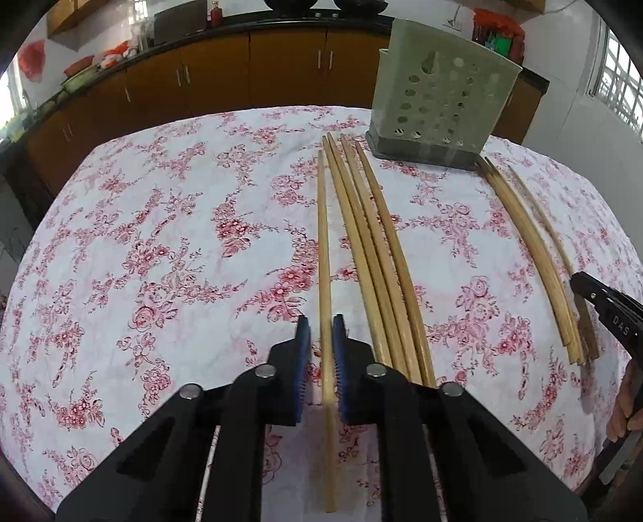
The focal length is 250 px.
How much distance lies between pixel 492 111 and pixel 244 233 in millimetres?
263

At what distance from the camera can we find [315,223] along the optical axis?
0.574 ft

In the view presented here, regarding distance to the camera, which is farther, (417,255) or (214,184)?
(214,184)

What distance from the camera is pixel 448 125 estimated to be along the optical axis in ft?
0.637

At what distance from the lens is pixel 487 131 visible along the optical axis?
0.195m

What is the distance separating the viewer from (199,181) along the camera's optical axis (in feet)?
0.653

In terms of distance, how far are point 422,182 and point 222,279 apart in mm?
192

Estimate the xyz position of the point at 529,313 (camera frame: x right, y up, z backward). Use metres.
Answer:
(0.162, -0.041, -0.139)

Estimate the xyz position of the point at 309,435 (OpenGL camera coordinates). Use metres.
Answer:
(-0.006, -0.085, -0.099)

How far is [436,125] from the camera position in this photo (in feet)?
0.645

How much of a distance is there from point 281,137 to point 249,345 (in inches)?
8.57

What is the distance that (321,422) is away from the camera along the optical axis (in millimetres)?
104

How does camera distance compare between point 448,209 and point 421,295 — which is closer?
point 421,295

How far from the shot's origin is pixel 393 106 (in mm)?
184

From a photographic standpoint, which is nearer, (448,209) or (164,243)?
(164,243)

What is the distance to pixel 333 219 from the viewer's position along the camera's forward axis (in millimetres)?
179

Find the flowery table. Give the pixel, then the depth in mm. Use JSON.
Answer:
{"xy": [161, 241], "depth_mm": 159}

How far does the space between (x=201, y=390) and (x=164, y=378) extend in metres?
0.071
